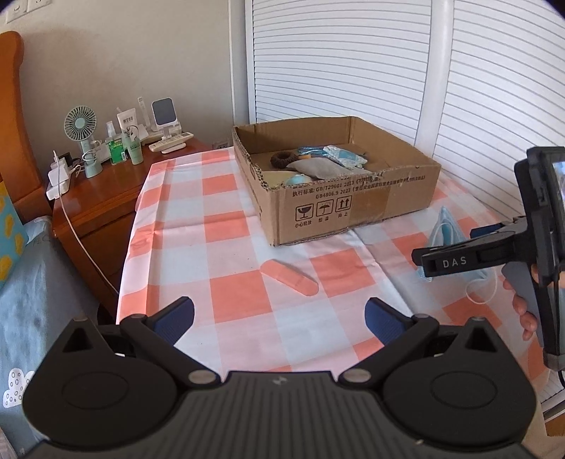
| pixel <448, 195> compared to pixel <361, 70>, nearer | pixel <448, 195> |
| larger camera distance pixel <112, 117> or pixel <369, 41> | pixel <112, 117> |
| distance from pixel <361, 70> to pixel <112, 117> | 81.9 centimeters |
| sensor-to-pixel <119, 139> distance | 61.3 centimeters |
| pixel <179, 316> distance from viewpoint | 11.9 centimeters |
